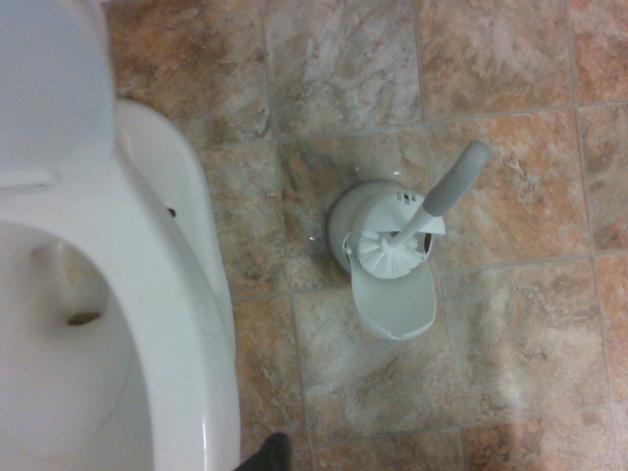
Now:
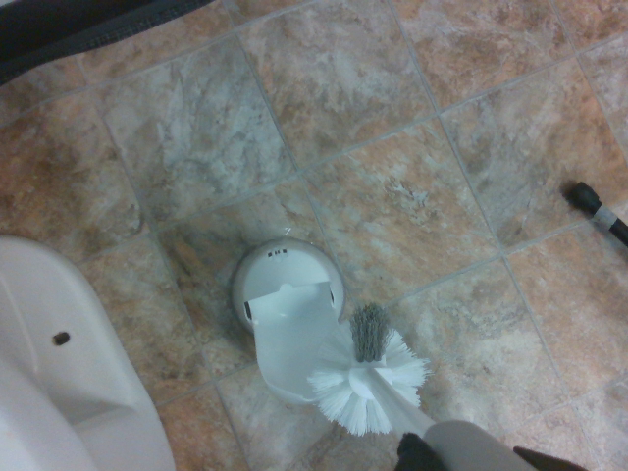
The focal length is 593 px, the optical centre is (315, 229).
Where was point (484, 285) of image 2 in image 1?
[566, 278]
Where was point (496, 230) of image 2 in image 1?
[594, 230]
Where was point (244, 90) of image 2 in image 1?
[397, 28]
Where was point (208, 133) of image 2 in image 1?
[350, 60]
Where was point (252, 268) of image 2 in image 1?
[379, 202]
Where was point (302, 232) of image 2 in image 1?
[411, 180]
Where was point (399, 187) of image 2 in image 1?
[516, 166]
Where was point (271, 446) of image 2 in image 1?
[326, 365]
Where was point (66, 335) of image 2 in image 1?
[172, 212]
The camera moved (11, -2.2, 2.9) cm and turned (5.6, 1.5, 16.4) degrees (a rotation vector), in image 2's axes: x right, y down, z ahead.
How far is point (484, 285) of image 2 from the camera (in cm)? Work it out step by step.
In image 1: (566, 278)
Lens distortion: small
Without the rotation = (566, 278) rotated by (-5.6, -1.5, -16.4) degrees = (562, 264)
Shift in x = 562 − 484 = 78 px
Pixels from centre = 562 − 315 = 247 px
Depth = (focal length × move right − pixels from centre × move ahead) / shift = (593 × 11 − 247 × 2.9) / 78 = (6523 − 716.3) / 78 = 5806.7 / 78 = 74.4 cm
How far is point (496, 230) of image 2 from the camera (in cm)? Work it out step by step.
In image 1: (594, 230)
Lens distortion: small
Without the rotation = (594, 230) rotated by (-5.6, -1.5, -16.4) degrees = (572, 211)
Shift in x = 572 − 496 = 76 px
Pixels from centre = 572 − 315 = 257 px
Depth = (focal length × move right − pixels from centre × move ahead) / shift = (593 × 11 − 257 × 2.9) / 76 = (6523 − 745.3) / 76 = 5777.7 / 76 = 76.0 cm
